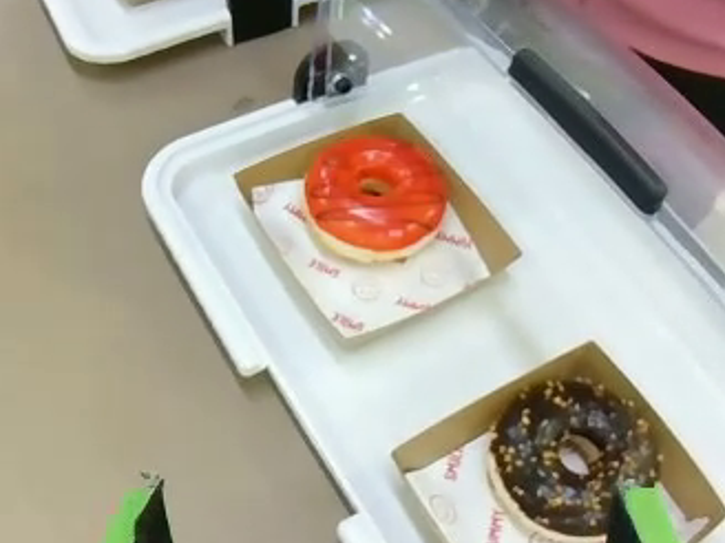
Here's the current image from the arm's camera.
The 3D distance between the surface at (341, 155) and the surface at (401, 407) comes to 16.9 centimetres.
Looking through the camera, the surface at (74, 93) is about 58.7 centimetres away.
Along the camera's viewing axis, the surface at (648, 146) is 33.2 centimetres out.
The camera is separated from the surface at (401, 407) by 45.3 centimetres.
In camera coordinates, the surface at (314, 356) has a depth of 46.7 centimetres.
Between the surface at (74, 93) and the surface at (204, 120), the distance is 11.1 centimetres.
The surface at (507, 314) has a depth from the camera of 49.8 centimetres.
